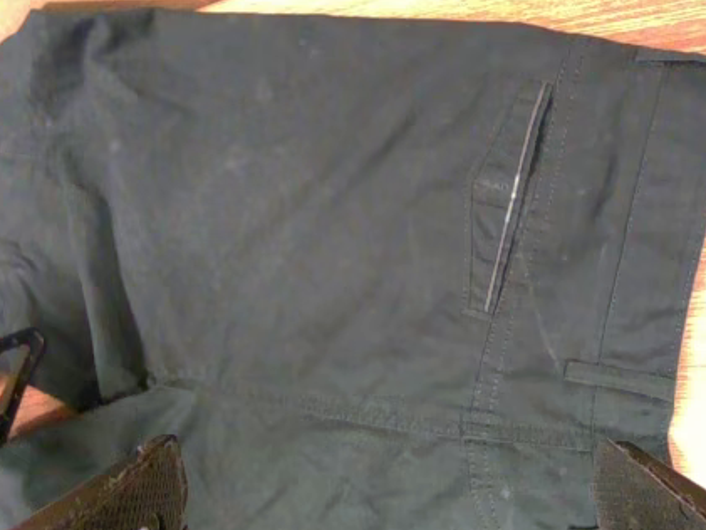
From the camera's viewpoint, the closer of the surface at 651,146 and the surface at 20,109 is the surface at 651,146.
The distance between the lens and the surface at 363,348 is 328 millimetres.
For the surface at 341,317 versus the surface at 62,443, closer to the camera is the surface at 341,317.
Looking through the camera, the surface at 612,348 is about 273 millimetres away.
Relative to the camera, the surface at 383,331 sits at a depth of 324 millimetres.
